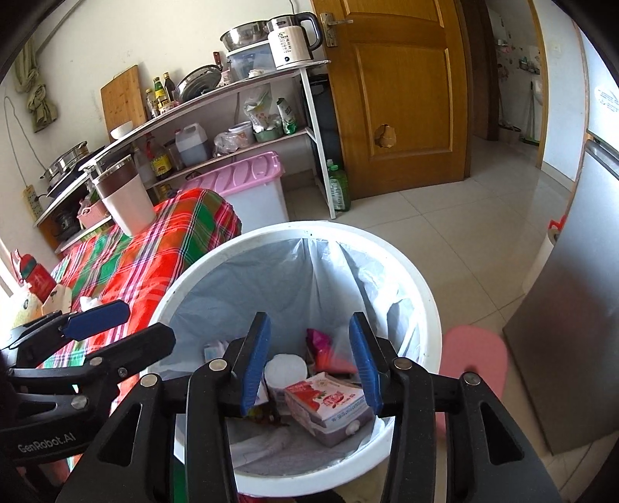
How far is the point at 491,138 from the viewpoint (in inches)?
67.26

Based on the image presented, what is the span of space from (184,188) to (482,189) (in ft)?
5.59

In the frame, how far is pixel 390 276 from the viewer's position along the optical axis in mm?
196

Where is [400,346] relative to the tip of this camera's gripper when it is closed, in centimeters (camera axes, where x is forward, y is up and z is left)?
(5.7, -3.8, -8.0)

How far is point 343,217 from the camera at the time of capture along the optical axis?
1141 mm

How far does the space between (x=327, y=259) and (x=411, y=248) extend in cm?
78.0

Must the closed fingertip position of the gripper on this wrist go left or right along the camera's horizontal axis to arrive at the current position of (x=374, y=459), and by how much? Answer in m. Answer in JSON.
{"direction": "right", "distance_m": 0.033}

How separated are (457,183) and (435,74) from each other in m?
0.69

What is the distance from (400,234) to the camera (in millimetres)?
982

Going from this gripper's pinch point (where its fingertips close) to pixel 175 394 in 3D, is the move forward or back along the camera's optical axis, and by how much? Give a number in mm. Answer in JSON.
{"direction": "back", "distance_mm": 65}

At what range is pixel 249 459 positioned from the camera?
119mm

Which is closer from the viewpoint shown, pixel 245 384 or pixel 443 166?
pixel 245 384

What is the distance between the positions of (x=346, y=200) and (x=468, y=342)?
865 millimetres

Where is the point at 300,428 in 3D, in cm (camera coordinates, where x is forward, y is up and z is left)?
(20.9, -17.9, 0.7)

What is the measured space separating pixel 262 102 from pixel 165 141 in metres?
0.59

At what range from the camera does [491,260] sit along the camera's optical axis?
771 millimetres

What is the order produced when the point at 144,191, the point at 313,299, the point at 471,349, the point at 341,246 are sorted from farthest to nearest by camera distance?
the point at 471,349
the point at 144,191
the point at 313,299
the point at 341,246

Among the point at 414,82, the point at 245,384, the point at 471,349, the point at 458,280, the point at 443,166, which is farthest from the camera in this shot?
the point at 443,166

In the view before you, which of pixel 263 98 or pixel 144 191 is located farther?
pixel 263 98

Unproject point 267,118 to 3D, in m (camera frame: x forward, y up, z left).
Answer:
(1.004, 0.694, 0.196)

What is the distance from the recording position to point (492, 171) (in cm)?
127.2

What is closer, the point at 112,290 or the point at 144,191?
the point at 112,290

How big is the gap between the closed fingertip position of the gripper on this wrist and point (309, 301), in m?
0.15

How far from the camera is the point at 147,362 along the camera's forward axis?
3.51 inches

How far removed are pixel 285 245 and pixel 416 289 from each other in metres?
0.14

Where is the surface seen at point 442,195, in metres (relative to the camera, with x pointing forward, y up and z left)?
(1.135, 0.362, -0.747)

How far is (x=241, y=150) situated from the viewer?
3.512 ft
